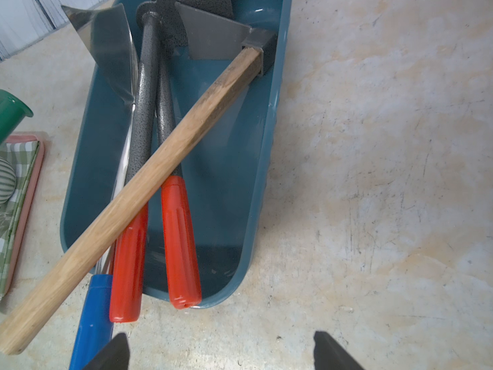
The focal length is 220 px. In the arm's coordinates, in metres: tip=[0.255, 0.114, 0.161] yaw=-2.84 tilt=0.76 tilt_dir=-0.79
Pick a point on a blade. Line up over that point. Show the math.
Blade: pixel (101, 27)
Spot straight below the gripper: (283, 288)
Gap right in the picture ≈ -0.158 m
Gap up in the picture ≈ 0.251 m
Picture right, in the arm's axes = (cos(yaw), sin(yaw)) = (cos(-2.84), sin(-2.84)) = (-0.955, -0.297)
Picture up, in the arm's axes = (-sin(yaw), cos(yaw)) = (0.297, -0.955)
Move = gap right × picture right + gap up × picture up = -0.158 × (-0.955, -0.297) + 0.251 × (0.297, -0.955) = (0.225, -0.193) m
Target = tip + move = (0.255, 0.114) + (0.225, -0.193) = (0.480, -0.079) m
Distance to move = √(0.225² + (-0.193)²) = 0.296 m
Lined up before moving (within 0.02 m)? 0.296 ≥ 0.02, so no
